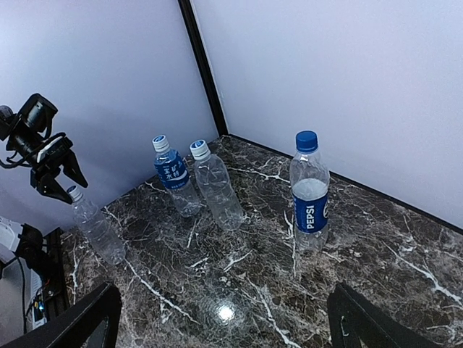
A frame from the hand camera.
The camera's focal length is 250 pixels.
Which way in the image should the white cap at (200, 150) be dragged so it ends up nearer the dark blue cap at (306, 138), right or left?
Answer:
Right.
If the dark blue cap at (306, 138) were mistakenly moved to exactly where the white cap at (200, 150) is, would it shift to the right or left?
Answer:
Left.
